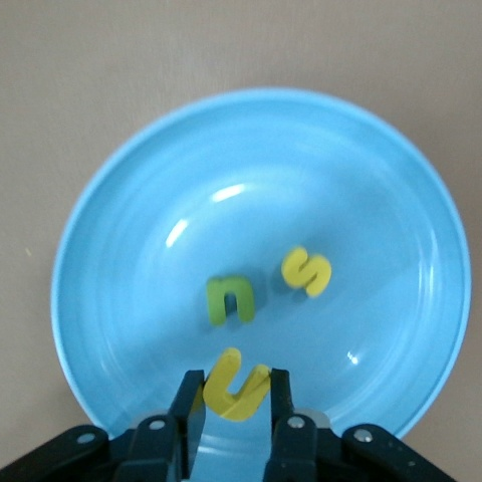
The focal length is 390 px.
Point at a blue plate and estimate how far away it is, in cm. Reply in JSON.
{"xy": [237, 161], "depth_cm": 18.4}
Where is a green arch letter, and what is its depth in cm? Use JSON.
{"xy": [231, 284], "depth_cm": 18.9}
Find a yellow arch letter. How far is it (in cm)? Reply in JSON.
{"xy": [224, 399], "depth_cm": 14.3}
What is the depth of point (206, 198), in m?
0.187
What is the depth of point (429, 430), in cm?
23.0
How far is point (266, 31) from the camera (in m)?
0.184
